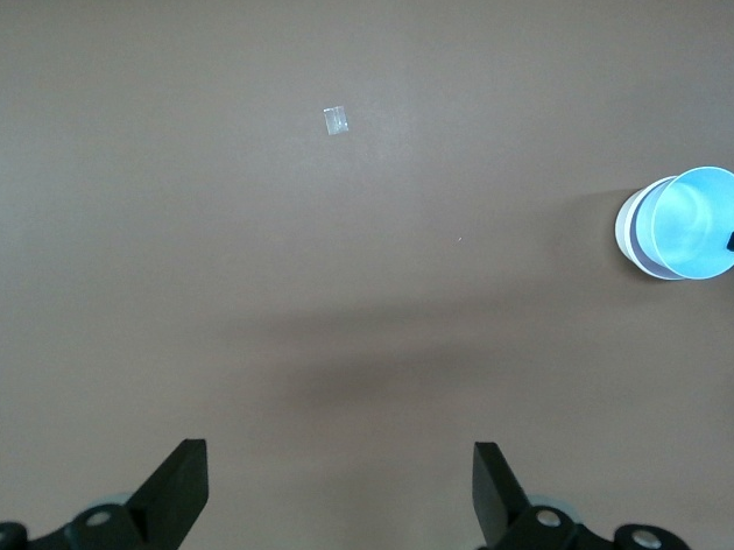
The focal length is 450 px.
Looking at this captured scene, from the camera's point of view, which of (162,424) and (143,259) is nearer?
(143,259)

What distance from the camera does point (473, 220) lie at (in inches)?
21.75

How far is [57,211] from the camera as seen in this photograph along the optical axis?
556 millimetres

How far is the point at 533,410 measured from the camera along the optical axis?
590mm

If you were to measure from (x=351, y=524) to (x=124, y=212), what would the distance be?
20.15 inches

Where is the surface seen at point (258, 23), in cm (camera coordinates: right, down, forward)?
(-12.5, -28.8, 51.7)

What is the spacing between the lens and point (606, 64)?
520 mm

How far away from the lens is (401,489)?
0.61m

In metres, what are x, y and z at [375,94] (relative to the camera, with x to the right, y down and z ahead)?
(0.010, -0.210, 0.529)

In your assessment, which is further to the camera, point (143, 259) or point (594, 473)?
point (594, 473)

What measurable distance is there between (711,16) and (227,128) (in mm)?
568

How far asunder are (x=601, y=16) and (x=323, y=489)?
681 millimetres

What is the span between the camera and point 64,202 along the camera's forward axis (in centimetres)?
55.4

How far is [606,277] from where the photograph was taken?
56.3 centimetres

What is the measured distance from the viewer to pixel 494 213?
551 millimetres

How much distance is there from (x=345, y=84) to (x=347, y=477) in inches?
19.85

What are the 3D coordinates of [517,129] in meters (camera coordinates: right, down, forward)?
(0.179, -0.172, 0.533)

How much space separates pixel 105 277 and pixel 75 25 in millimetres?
294

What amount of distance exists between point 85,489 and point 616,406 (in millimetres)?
732

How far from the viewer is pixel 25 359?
59.0 cm

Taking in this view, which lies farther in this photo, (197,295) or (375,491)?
(375,491)
